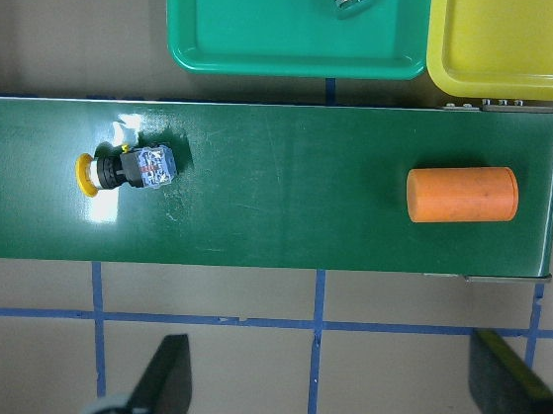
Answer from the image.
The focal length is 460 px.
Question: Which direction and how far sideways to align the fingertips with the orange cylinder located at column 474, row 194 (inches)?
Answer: It comes to 5.5 inches right.

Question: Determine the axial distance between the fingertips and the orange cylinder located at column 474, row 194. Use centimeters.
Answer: Around 22.8 centimeters to go.

